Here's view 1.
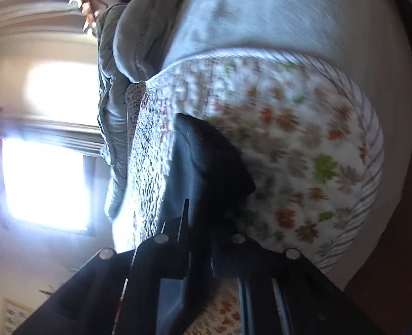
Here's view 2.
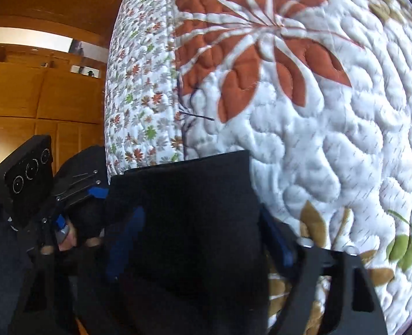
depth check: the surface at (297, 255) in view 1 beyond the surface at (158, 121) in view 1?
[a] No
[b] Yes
a
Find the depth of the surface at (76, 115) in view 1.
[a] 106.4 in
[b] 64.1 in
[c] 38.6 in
b
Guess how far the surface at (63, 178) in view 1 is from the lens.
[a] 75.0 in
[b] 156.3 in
a
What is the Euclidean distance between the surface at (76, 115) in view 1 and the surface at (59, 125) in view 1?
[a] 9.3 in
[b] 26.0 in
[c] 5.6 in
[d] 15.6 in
a
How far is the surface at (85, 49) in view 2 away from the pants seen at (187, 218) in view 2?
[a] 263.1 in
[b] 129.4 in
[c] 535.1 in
b
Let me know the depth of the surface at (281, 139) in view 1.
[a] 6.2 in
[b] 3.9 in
b
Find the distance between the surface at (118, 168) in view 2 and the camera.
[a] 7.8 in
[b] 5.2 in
a
